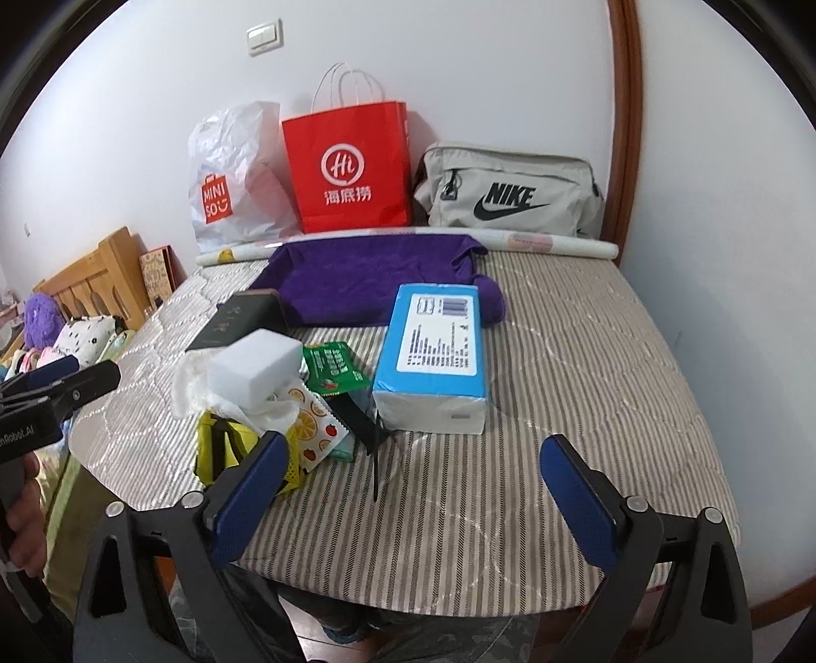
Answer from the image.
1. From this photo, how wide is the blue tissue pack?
My estimate is 8.7 cm.
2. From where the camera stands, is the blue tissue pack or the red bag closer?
The nearer one is the blue tissue pack.
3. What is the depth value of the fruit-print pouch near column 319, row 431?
24.7 cm, roughly.
